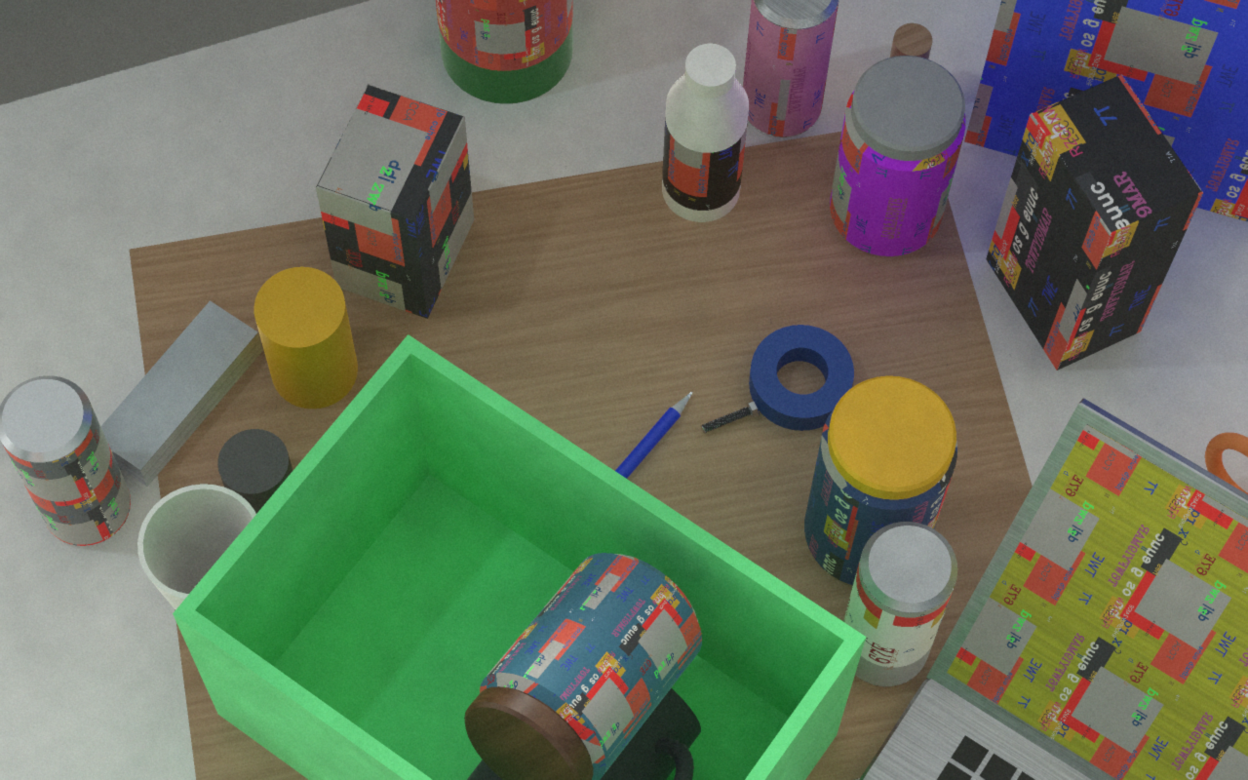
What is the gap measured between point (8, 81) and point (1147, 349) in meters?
0.786

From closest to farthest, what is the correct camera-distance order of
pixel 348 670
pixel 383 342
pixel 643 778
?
1. pixel 643 778
2. pixel 348 670
3. pixel 383 342

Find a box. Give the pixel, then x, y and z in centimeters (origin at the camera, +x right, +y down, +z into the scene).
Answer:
[1091,220], at (26.4, -9.6, 137.9)

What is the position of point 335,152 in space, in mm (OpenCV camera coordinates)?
(-170, -140, 1437)

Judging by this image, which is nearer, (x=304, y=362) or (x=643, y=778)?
(x=643, y=778)

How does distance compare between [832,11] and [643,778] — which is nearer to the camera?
[643,778]

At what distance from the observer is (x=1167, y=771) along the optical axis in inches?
54.00

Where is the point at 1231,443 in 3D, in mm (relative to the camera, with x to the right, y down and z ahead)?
(353, 31, 1417)

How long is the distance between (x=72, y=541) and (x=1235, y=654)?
67.6 centimetres

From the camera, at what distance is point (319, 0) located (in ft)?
5.614

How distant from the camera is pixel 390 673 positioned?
1429 mm

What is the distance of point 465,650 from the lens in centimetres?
143.6

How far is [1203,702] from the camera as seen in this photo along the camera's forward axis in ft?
4.411

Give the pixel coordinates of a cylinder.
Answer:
[253, 465]

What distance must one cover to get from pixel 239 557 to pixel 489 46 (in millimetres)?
418

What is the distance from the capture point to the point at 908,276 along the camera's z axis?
1.549 metres

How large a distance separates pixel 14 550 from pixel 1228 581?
0.708m

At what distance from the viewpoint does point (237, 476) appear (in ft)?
4.718

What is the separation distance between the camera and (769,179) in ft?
5.179
